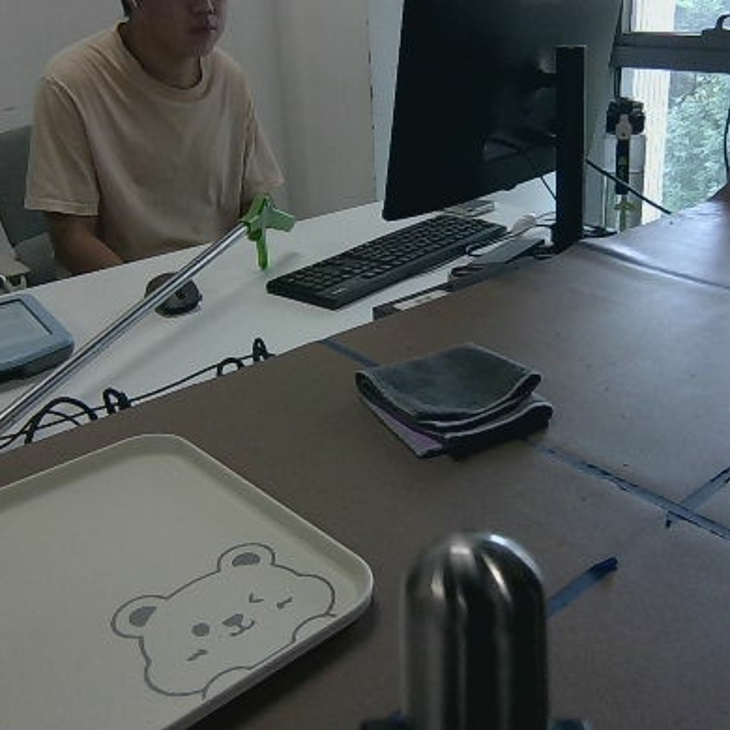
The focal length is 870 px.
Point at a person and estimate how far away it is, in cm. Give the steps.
Position in the image: (152, 115)
Endpoints: (34, 103), (233, 61)
Size in pixels = sqrt((233 - 34)^2 + (103 - 61)^2) = 203 px
Actual size: about 36.1 cm
Distance = focal length * actual size / size in pixels = 870 * 36.1 / 203 = 154.7 cm
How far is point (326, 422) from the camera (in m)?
0.699
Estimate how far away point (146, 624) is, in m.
0.481
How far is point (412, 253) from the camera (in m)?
1.384
